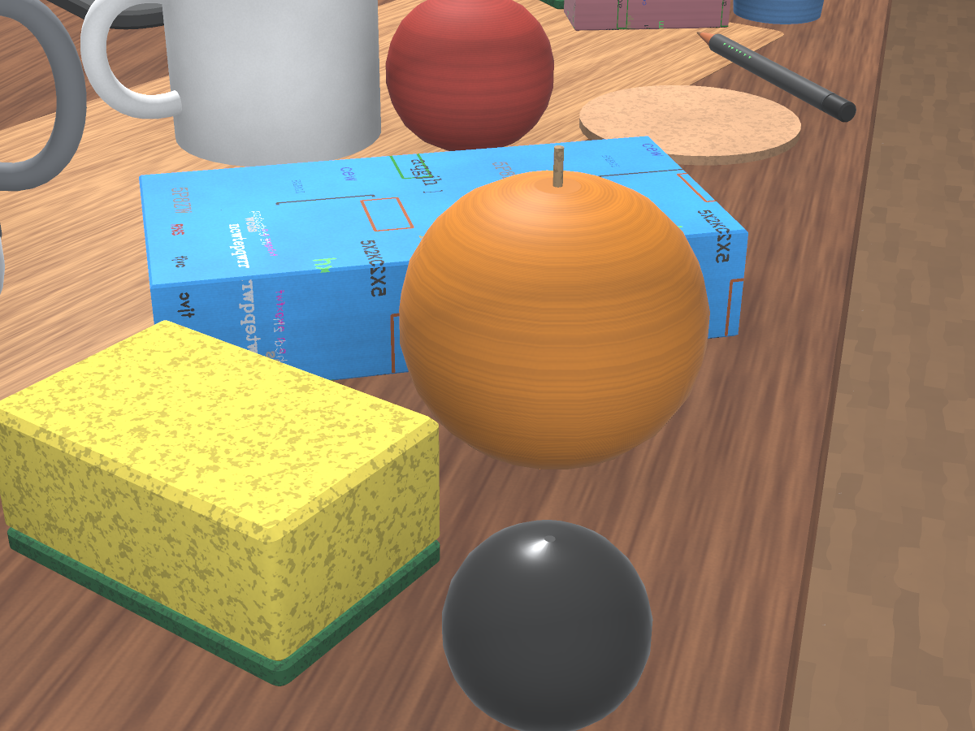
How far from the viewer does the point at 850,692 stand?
1200mm

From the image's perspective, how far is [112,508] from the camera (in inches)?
12.38

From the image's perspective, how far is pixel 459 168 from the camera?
479 millimetres

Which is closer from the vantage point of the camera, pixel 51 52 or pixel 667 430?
pixel 667 430

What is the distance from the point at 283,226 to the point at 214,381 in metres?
0.10

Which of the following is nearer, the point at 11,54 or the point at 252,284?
the point at 252,284

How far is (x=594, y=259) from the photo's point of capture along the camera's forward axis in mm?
342

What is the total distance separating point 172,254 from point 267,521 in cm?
14.8

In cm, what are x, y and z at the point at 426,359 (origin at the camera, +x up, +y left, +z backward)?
(0.2, 1.5, -35.7)

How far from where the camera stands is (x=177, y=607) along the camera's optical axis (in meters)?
0.32

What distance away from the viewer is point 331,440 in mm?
318

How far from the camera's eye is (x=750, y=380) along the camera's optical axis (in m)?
0.43

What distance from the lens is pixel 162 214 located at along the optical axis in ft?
1.45

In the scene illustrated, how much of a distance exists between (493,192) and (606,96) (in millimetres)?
308

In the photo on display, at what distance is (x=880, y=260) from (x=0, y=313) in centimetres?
168.0

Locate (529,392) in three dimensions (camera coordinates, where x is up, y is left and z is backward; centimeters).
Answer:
(-0.7, -1.0, -34.3)

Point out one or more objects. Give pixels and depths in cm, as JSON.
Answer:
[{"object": "coaster", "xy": [695, 123], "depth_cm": 62.3}, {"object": "pen", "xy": [782, 77], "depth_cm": 67.3}]

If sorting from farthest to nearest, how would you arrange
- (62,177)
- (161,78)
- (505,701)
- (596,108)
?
(161,78) → (596,108) → (62,177) → (505,701)
